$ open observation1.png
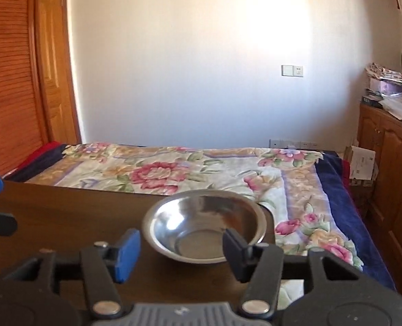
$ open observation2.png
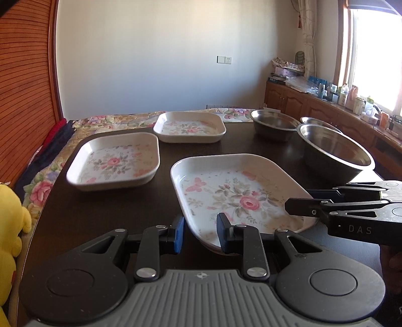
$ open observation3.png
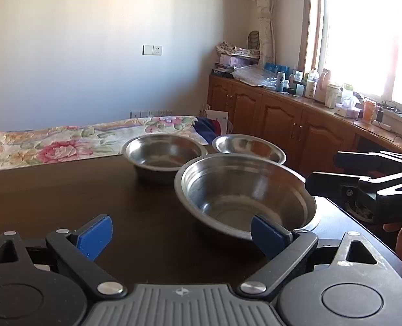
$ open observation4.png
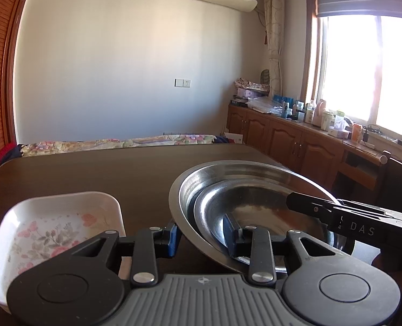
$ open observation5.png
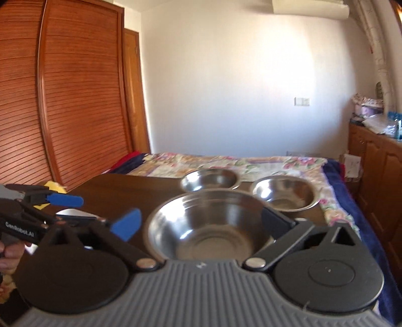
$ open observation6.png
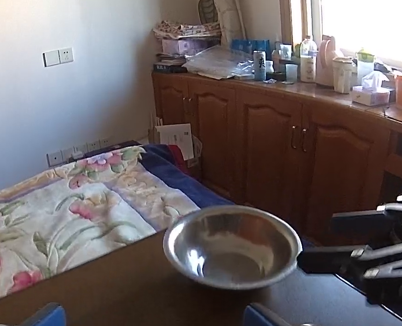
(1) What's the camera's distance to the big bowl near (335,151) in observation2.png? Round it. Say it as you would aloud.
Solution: thirty-four centimetres
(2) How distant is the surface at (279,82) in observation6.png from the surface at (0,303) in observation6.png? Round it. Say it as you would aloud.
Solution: one hundred forty-seven centimetres
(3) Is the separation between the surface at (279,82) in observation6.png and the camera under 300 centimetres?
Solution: yep
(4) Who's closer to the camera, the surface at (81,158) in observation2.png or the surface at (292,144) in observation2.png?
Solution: the surface at (81,158) in observation2.png
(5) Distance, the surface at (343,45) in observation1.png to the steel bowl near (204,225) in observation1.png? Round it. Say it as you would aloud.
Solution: one hundred ninety-one centimetres
